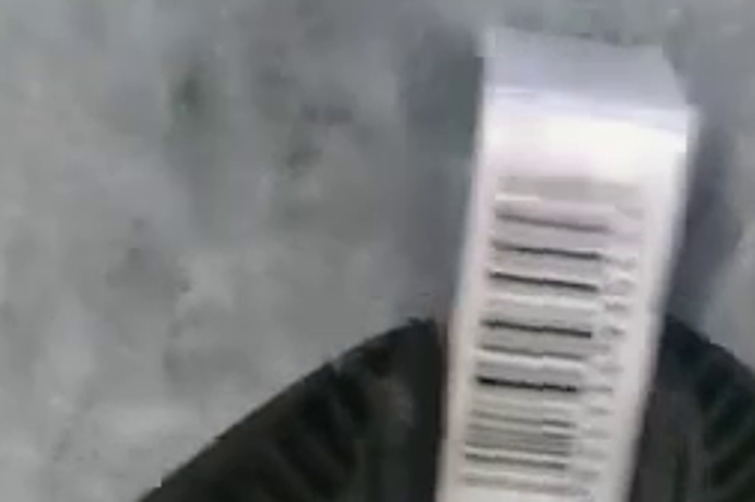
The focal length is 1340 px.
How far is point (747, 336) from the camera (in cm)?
11.9
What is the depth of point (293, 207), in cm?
11.6
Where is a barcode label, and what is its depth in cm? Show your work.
Location: (559, 276)
Edge pixels: (476, 331), (614, 352)
Apparent size = sqrt((614 - 476)**2 + (352 - 331)**2) = 140 px
Real size ~ 1.1 cm
Depth = focal length * real size / apparent size = 1340 * 1.1 / 140 = 10.5 cm
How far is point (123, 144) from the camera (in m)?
0.114
